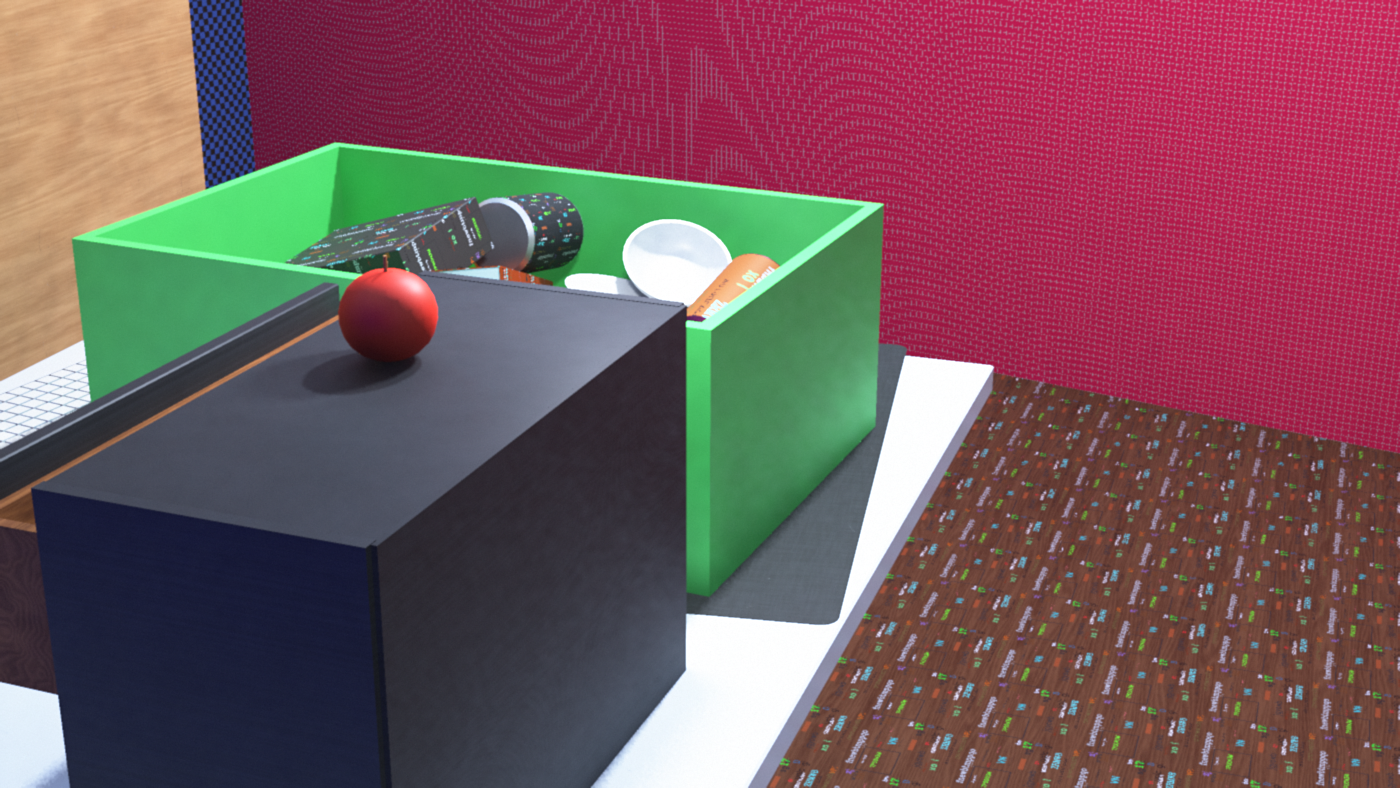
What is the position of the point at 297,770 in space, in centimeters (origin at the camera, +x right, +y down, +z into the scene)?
(-20.8, 19.5, 98.7)

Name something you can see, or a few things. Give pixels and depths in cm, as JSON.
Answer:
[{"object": "bowl", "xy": [674, 260], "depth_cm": 177.2}]

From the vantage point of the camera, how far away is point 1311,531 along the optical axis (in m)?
3.588

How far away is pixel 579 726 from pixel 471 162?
2.778 ft

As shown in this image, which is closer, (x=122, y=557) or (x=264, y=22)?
(x=122, y=557)

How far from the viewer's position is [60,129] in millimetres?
1988

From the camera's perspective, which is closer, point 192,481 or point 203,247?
point 192,481

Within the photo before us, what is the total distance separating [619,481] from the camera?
121.2 cm

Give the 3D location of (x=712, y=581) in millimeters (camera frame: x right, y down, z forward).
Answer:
(10, 147, 1492)

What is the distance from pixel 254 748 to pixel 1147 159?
3.356 m

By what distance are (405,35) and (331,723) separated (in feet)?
14.038

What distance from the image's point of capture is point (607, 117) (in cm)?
478.1

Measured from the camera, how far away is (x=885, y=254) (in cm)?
446.9

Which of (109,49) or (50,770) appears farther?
(109,49)

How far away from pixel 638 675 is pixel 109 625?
1.312 ft

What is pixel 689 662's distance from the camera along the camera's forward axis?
1.392m

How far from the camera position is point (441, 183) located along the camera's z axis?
193.1cm

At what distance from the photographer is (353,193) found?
6.491ft
